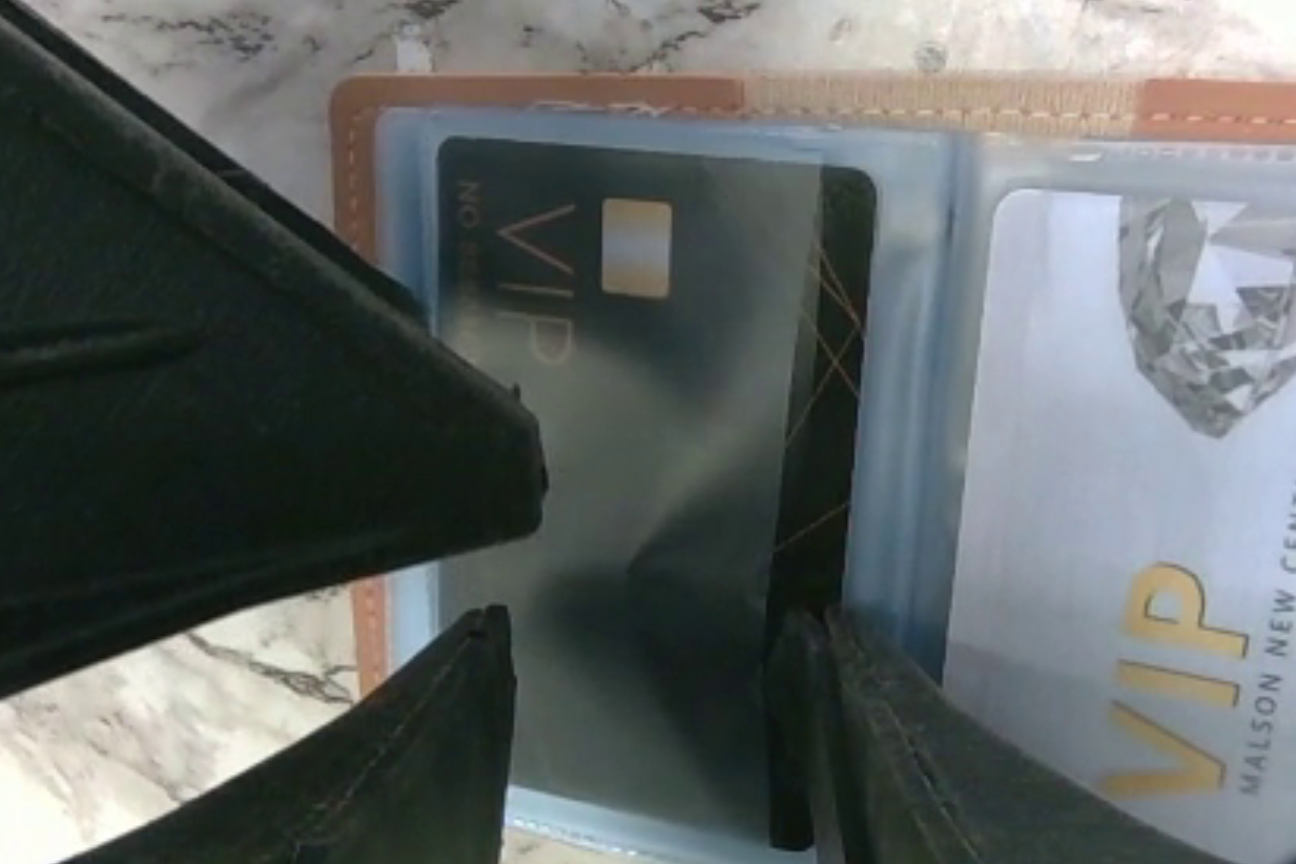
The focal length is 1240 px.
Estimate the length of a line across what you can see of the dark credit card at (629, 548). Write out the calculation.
Physical size ≈ 8.5 cm
Edges: (611, 804), (659, 156)
Size in pixels = √((659 − 611)² + (804 − 156)²) = 650 px
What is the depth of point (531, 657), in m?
0.163
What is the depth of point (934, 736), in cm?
10.2
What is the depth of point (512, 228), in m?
0.149
